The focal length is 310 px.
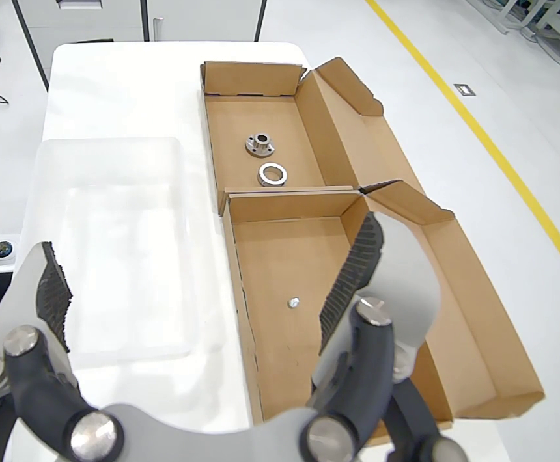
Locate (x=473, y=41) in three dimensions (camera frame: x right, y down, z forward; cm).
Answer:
(159.7, -156.8, 278.8)

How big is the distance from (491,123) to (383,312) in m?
2.58

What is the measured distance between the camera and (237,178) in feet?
1.79

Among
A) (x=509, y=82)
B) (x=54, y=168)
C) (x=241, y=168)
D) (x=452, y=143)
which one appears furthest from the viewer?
(x=509, y=82)

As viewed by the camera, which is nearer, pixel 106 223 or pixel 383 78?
pixel 106 223

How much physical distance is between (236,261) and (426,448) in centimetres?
34.7

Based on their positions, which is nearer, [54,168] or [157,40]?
[54,168]

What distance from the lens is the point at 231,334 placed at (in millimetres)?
416

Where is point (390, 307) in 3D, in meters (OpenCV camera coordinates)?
(0.027, 0.019, 0.085)

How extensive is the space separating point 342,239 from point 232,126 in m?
0.30

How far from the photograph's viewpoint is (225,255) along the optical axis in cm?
46.9

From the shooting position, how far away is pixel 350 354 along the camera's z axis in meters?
0.07

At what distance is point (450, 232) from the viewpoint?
0.65 metres

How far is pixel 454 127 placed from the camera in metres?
2.07

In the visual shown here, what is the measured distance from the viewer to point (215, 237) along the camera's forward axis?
0.48m

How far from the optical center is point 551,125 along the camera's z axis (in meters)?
2.36

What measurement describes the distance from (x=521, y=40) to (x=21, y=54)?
13.223ft
